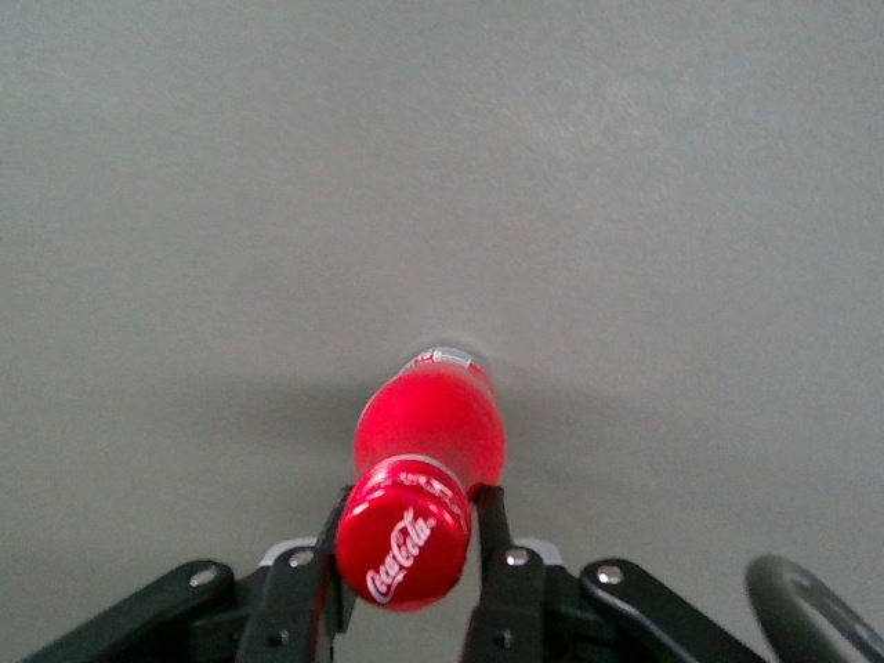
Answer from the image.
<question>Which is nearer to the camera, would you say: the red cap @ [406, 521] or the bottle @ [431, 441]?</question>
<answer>the red cap</answer>
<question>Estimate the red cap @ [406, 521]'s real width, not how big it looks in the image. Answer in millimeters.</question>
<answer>about 25 mm</answer>
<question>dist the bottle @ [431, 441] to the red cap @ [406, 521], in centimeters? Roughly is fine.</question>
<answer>about 3 cm</answer>
